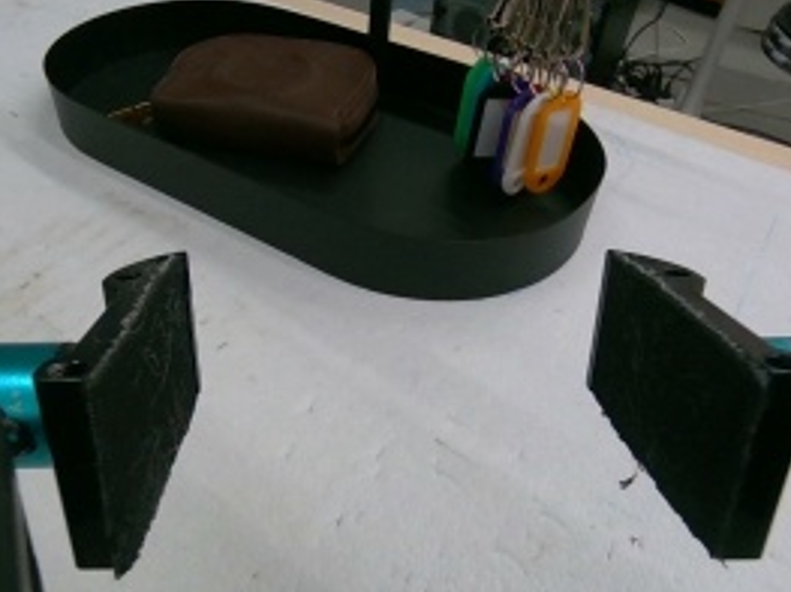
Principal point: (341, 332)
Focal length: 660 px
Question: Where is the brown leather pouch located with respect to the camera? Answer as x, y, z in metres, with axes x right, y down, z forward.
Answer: (-0.040, -0.116, 0.318)

